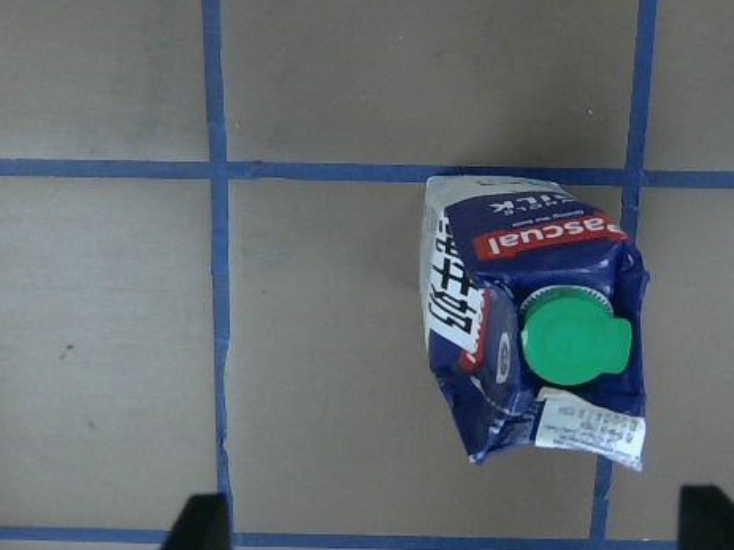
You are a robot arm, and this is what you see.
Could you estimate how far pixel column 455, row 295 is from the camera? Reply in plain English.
30.7 centimetres, roughly.
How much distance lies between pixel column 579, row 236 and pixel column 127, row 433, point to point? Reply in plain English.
Around 33.0 centimetres.
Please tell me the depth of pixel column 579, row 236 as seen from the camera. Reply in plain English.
Looks like 25.3 centimetres.
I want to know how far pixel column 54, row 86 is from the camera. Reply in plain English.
41.5 centimetres, roughly.
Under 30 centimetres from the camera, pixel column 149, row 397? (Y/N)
N
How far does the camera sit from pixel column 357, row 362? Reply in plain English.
45.1 centimetres or so.
